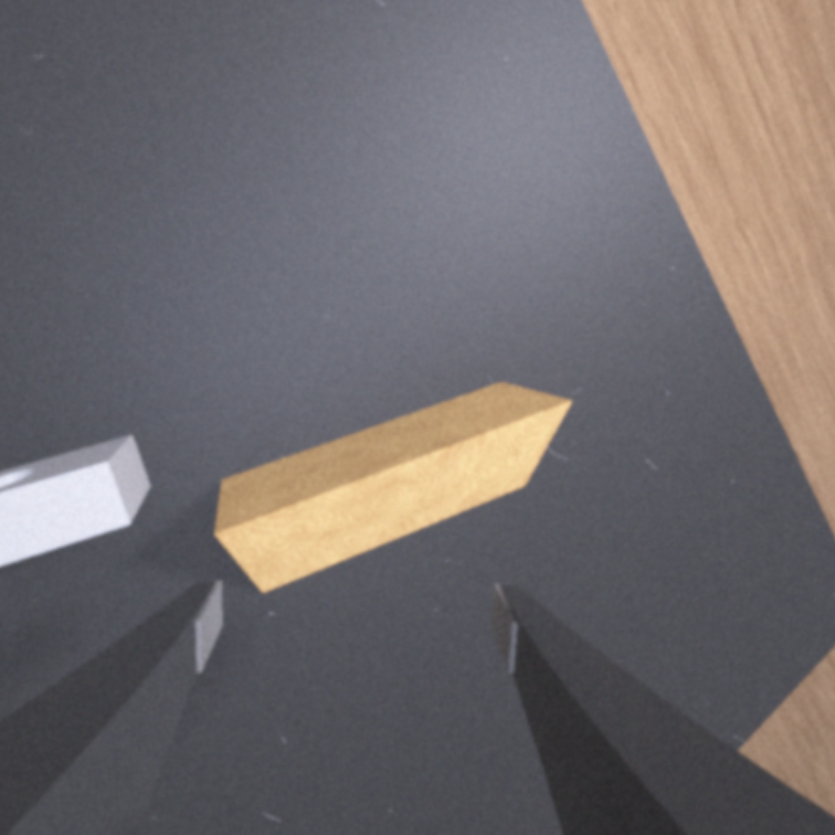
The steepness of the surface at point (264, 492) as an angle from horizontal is 90°.
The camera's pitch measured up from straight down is 23°.
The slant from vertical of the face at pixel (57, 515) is 90°.
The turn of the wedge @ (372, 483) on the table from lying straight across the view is 15°.
